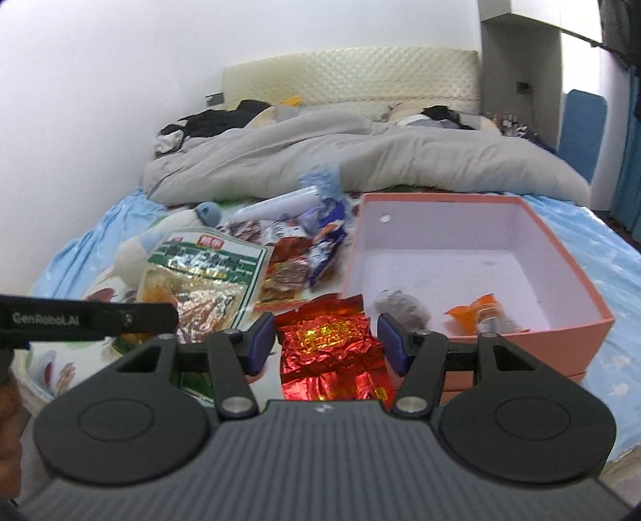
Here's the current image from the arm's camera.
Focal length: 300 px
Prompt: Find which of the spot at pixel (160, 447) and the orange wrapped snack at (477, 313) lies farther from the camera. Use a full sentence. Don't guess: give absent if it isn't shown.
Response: Of the spot at pixel (160, 447) and the orange wrapped snack at (477, 313), the camera is farther from the orange wrapped snack at (477, 313).

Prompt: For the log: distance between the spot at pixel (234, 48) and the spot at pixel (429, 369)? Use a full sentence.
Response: A string stretched from the spot at pixel (234, 48) to the spot at pixel (429, 369) would measure 95.0 inches.

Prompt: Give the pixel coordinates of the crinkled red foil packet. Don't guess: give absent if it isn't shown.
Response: (333, 349)

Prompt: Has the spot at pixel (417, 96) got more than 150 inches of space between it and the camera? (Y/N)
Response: N

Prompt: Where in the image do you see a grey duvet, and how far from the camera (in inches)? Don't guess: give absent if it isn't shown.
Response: (361, 160), 31.2 inches

